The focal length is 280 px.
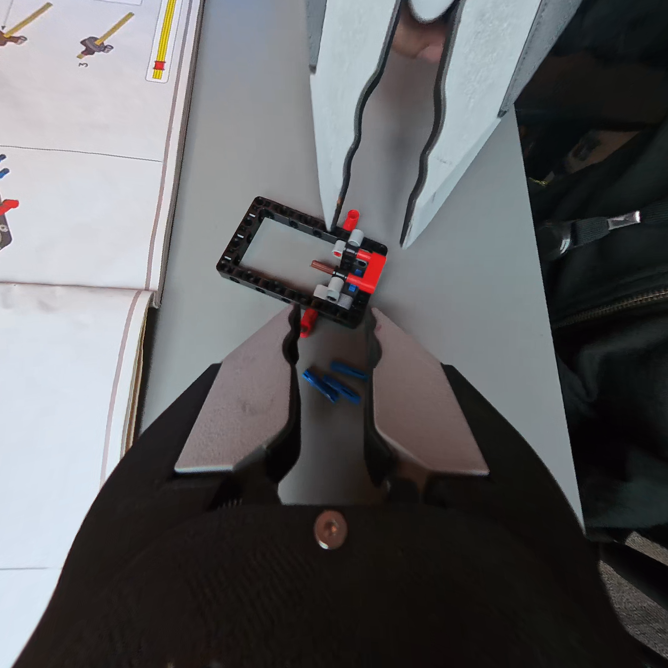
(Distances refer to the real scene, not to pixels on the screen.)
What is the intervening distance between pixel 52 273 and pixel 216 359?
0.10 m

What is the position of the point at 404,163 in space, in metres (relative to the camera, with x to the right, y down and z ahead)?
(0.051, -0.124, 0.203)

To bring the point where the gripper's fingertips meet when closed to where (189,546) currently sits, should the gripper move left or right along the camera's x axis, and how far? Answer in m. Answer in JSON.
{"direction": "left", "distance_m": 0.024}

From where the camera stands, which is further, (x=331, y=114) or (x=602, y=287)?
(x=602, y=287)

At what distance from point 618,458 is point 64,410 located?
29.9 cm

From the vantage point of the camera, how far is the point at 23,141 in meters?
0.16

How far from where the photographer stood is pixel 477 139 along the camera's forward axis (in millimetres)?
117

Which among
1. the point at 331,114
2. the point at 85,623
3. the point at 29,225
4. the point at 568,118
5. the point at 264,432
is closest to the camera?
the point at 85,623

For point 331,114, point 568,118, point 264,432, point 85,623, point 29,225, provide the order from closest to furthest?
point 85,623 → point 264,432 → point 331,114 → point 29,225 → point 568,118

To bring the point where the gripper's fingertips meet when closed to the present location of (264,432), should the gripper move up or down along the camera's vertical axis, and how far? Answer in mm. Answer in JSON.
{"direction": "down", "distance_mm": 40}

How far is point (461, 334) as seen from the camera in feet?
0.58

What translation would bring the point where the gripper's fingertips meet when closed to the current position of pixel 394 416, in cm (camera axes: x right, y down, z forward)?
(1.6, 3.7, -7.7)

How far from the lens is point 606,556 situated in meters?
0.34

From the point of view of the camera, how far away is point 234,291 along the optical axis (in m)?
0.16

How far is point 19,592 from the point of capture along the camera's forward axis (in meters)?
0.12

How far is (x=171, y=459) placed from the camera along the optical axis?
0.213ft

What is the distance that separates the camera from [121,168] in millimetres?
169

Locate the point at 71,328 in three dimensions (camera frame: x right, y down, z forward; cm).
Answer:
(-13.0, -0.3, 13.8)

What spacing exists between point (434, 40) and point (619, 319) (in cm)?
20.1

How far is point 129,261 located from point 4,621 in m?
0.17

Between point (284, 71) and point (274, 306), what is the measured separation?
0.605ft

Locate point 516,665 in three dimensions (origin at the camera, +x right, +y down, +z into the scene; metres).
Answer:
(0.024, 0.044, 0.037)

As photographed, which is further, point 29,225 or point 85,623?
point 29,225

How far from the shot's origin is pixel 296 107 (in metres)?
0.20

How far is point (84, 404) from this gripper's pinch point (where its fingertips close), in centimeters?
12.9

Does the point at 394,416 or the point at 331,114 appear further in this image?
the point at 331,114

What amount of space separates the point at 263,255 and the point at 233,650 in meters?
0.17
